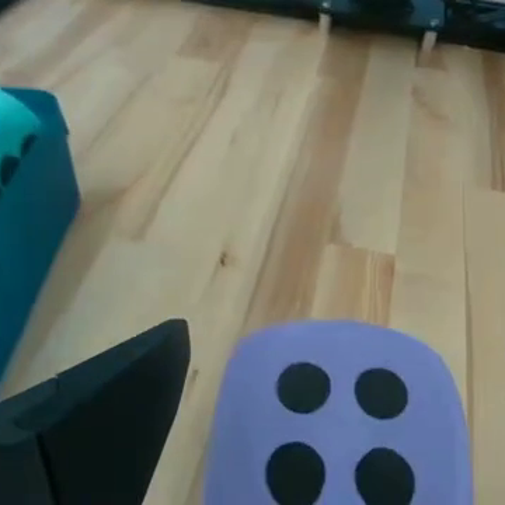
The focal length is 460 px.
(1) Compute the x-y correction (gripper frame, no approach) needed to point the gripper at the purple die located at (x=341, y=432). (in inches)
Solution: left 0.1 in, down 1.6 in
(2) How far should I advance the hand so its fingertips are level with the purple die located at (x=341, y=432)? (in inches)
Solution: 0.5 in
